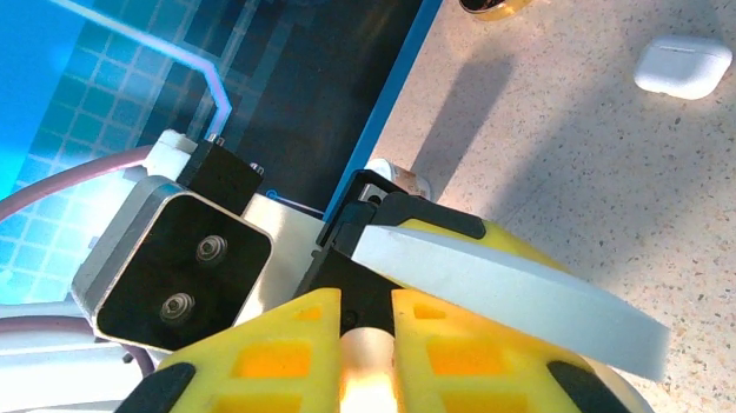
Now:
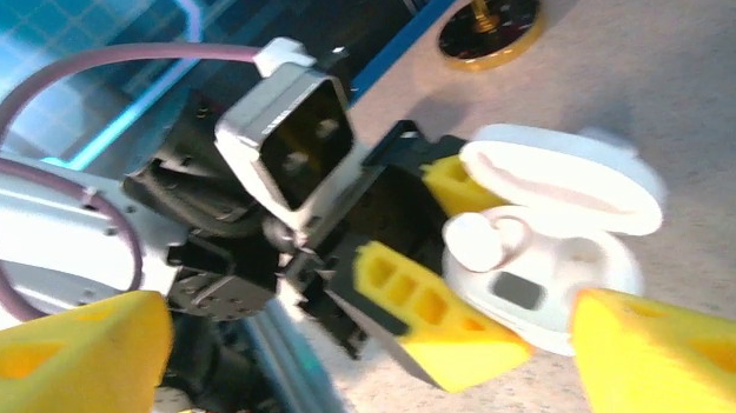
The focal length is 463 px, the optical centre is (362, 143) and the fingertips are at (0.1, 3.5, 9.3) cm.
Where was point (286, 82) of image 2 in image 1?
[133, 214]
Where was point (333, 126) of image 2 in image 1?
[219, 243]
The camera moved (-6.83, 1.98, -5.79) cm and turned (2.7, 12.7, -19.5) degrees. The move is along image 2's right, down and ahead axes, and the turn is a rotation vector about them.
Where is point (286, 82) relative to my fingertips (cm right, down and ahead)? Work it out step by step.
Match in image 1: (133, 214)
Lens distortion: small
Without the rotation = (133, 214) rotated by (-2.7, -12.7, 19.5) degrees = (-30, 136)
Disparity in x = -30 - 286 = -316 px
Pixels from centre = -30 - 362 = -392 px
Depth = (focal length · move right - pixels from centre · move ahead) / disparity = (463 · (-6.83) - (-392) · (-5.79)) / (-316) = (-3162.29 - 2269.68) / (-316) = -5431.97 / (-316) = 17.2 cm
Right of the camera = (x - centre x) · depth / focal length = (286 - 362) · 17.2 / 463 = -2.8 cm
Down from the camera = (y - centre y) · depth / focal length = (82 - 143) · 17.2 / 463 = -2.3 cm
Offset = (right, down, depth) - fingertips = (-2.8, -2.3, 17.2) - (0.1, 3.5, 9.3) = (-2.9, -5.8, 7.9) cm
Between the fingers? no
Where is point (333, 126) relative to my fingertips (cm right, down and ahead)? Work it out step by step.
Match in image 1: (219, 243)
Lens distortion: small
Without the rotation = (219, 243) rotated by (-2.7, -12.7, 19.5) degrees = (62, 199)
Disparity in x = 62 - 333 = -271 px
Pixels from centre = 62 - 362 = -300 px
Depth = (focal length · move right - pixels from centre · move ahead) / disparity = (463 · (-6.83) - (-300) · (-5.79)) / (-271) = (-3162.29 - 1737) / (-271) = -4899.29 / (-271) = 18.1 cm
Right of the camera = (x - centre x) · depth / focal length = (333 - 362) · 18.1 / 463 = -1.1 cm
Down from the camera = (y - centre y) · depth / focal length = (126 - 143) · 18.1 / 463 = -0.7 cm
Offset = (right, down, depth) - fingertips = (-1.1, -0.7, 18.1) - (0.1, 3.5, 9.3) = (-1.2, -4.2, 8.8) cm
Between the fingers? no
